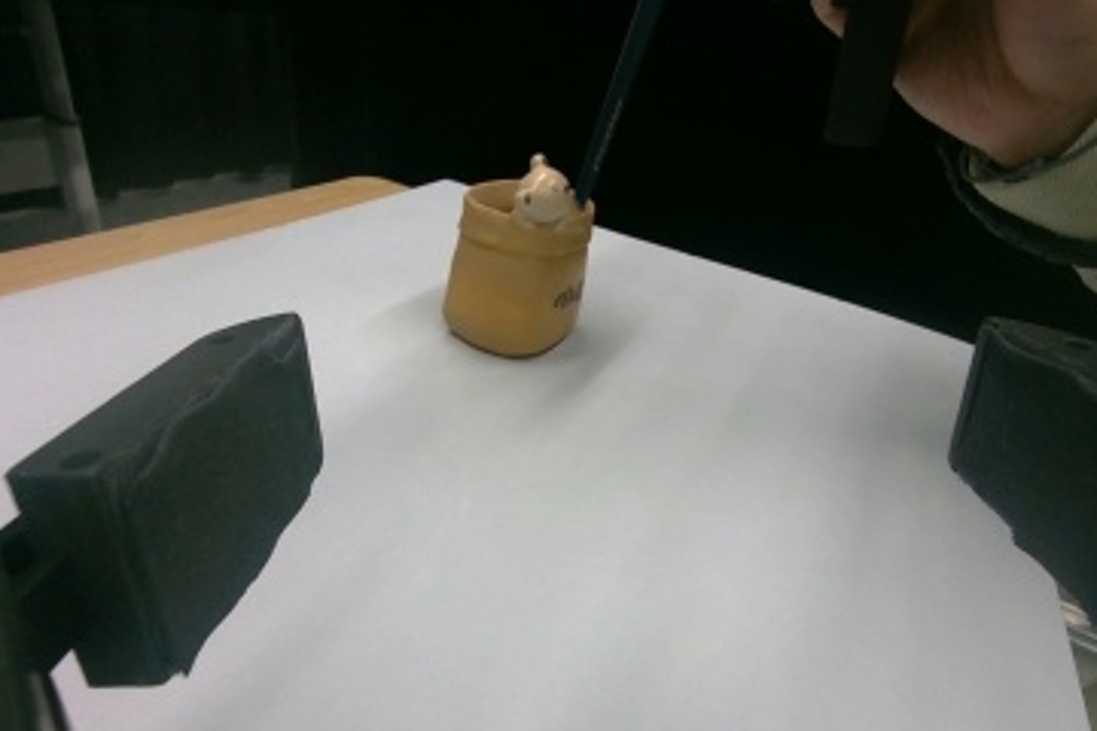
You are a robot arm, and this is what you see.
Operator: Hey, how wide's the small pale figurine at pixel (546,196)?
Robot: ~3.1cm
